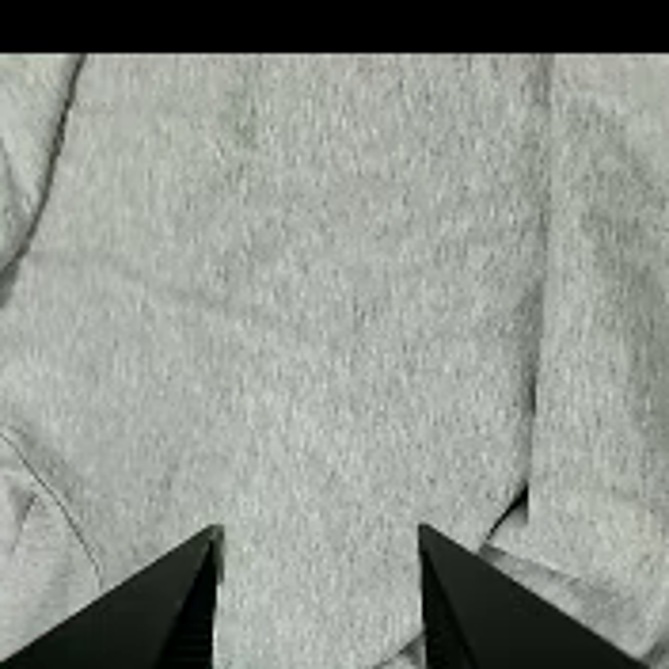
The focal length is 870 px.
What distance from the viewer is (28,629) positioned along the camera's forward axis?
447mm

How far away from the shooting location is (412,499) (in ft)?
1.161

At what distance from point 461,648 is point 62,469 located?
0.351 meters

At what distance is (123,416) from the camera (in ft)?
1.369

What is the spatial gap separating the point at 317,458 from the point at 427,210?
11.2cm

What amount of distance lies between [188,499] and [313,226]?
0.469 feet

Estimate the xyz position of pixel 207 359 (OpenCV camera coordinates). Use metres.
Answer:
(-0.058, 0.011, 0.394)

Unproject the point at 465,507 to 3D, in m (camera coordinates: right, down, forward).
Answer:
(0.052, 0.068, 0.344)

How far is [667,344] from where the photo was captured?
12.05 inches

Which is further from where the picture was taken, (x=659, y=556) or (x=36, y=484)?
(x=36, y=484)

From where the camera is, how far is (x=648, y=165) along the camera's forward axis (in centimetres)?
30.5

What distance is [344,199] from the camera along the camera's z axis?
355 millimetres

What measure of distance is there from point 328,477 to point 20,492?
0.192 m

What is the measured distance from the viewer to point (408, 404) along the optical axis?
1.155ft

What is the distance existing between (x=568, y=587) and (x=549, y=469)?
4.7 centimetres

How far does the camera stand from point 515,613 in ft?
0.400

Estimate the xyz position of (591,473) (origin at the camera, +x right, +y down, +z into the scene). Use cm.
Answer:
(9.2, 5.0, 31.8)

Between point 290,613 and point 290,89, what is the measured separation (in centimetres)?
22.4

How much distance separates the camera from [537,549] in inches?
12.90

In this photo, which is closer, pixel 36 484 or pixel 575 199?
pixel 575 199
